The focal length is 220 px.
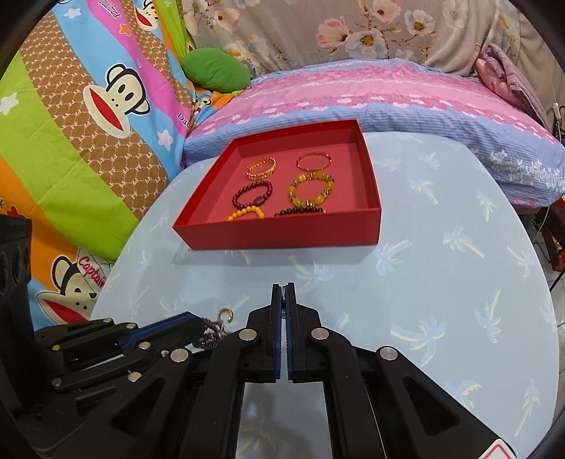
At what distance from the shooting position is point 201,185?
1.012ft

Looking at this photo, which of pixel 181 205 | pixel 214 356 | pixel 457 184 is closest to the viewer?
pixel 214 356

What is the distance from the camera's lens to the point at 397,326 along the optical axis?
15.7 cm

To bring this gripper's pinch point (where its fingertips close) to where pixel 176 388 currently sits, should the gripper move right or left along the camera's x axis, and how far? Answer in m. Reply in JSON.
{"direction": "left", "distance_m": 0.034}

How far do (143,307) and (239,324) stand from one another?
0.156 meters

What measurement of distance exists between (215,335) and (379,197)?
193 millimetres

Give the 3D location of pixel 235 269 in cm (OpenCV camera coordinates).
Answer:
(-5.5, 3.7, 24.6)

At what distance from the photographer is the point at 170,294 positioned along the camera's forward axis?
0.247 metres

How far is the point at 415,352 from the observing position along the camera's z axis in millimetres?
138

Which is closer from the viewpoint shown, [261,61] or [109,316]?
[109,316]

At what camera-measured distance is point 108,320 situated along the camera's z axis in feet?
0.370

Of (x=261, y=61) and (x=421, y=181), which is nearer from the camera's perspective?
(x=421, y=181)

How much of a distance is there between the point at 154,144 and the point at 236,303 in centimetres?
45.1

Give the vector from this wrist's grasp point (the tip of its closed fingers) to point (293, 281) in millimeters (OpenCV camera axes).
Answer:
(9, 7, 87)

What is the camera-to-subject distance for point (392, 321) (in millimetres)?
162

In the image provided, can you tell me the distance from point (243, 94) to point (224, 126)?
41.4 cm

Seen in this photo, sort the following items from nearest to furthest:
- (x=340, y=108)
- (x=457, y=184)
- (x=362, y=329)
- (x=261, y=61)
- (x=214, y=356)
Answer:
(x=214, y=356), (x=362, y=329), (x=457, y=184), (x=340, y=108), (x=261, y=61)

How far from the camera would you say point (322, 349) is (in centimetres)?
7.1

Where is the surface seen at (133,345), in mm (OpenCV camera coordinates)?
(-86, 62, 93)

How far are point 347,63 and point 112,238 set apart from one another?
1.192m

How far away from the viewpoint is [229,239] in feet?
0.814

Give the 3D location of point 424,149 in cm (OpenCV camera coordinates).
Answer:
(24.7, -15.3, 30.1)

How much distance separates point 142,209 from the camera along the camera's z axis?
413mm

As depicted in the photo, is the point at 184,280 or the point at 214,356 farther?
the point at 184,280

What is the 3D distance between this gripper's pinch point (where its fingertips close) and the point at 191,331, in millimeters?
67

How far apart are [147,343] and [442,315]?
224 millimetres

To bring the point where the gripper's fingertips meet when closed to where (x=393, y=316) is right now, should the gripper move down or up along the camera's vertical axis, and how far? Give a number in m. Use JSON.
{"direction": "down", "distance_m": 0.032}
